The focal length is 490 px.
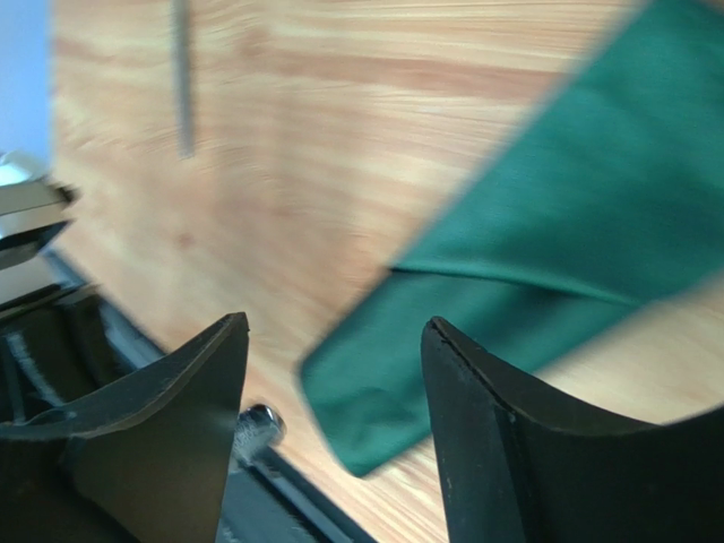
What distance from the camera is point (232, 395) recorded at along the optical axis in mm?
134

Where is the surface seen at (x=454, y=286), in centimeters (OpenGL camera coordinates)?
(4.1, -0.7, -22.1)

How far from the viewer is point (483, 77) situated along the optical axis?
219 millimetres

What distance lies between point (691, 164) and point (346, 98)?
0.173 metres

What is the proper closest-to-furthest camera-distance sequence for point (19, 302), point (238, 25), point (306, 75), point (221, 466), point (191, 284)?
point (221, 466) < point (19, 302) < point (306, 75) < point (238, 25) < point (191, 284)

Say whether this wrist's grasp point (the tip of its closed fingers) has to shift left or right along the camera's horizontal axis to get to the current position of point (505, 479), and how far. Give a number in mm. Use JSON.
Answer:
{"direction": "right", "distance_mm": 33}

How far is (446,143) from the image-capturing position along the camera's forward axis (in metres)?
0.235

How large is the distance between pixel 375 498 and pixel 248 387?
0.426 feet

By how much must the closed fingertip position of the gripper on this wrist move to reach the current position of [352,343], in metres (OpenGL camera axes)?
(0.004, -0.022, -0.116)

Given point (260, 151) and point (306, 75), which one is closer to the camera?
point (306, 75)

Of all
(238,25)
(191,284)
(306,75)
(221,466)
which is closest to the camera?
(221,466)

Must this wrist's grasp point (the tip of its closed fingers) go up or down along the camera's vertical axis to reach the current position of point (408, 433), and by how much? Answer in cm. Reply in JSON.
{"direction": "down", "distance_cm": 6.5}

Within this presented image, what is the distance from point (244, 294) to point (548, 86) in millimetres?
244

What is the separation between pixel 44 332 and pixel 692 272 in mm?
260

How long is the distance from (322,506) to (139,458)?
11.53 inches

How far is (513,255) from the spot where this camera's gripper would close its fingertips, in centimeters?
9.0

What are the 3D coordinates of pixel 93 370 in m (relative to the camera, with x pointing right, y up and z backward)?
(-0.136, -0.050, -0.238)

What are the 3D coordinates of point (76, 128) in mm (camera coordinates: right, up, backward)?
(-327, 164, -534)

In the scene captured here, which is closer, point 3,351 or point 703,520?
point 703,520

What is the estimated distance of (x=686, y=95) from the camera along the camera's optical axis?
155mm

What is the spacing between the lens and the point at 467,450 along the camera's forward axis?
104mm

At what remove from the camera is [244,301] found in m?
0.360

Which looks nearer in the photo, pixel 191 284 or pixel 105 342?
pixel 105 342

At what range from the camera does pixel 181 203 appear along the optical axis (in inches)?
15.81

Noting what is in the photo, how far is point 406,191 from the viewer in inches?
9.98

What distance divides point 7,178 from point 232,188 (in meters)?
0.157

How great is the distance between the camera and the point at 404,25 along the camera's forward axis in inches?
9.52
